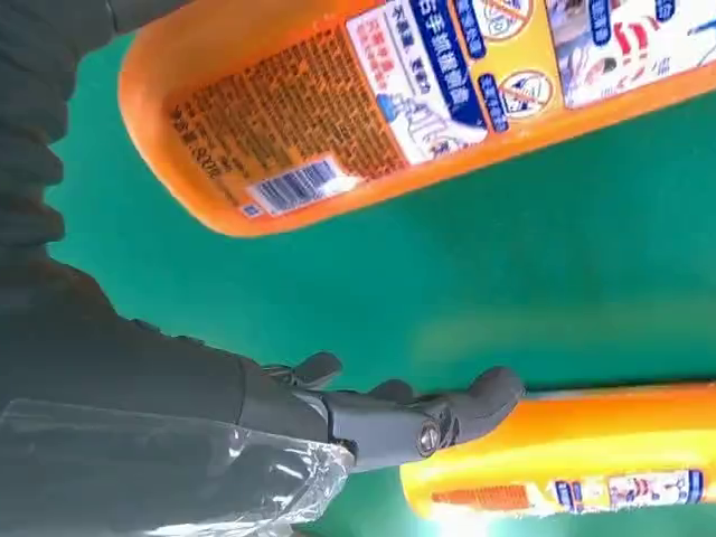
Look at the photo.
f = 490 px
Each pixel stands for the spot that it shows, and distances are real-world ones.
Q: How long would a straight line from point (337, 234) to point (208, 145) be?
A: They're about 11 cm apart.
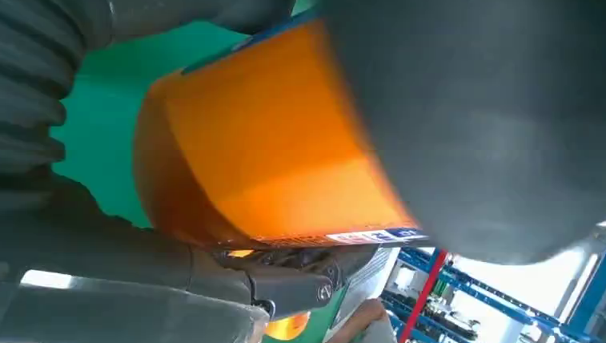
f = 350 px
Q: How long would a straight line from point (364, 319) to point (98, 124) be?
A: They're about 107 cm apart.
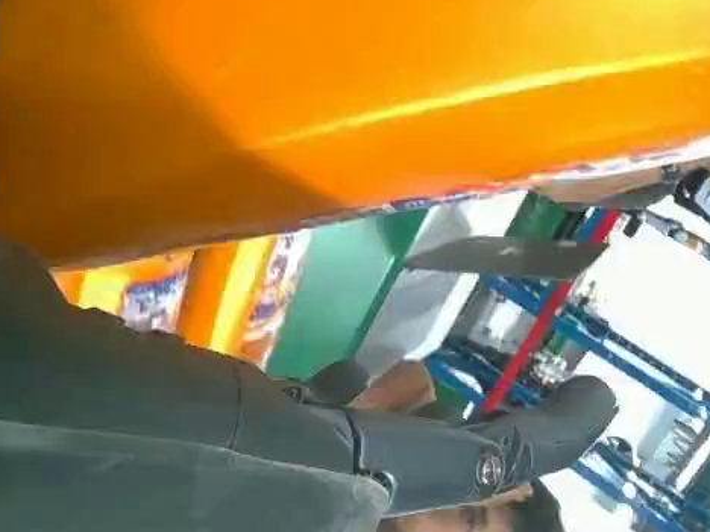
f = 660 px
Q: How long would a straight line from point (131, 297) to point (252, 287) be?
A: They're about 11 cm apart.
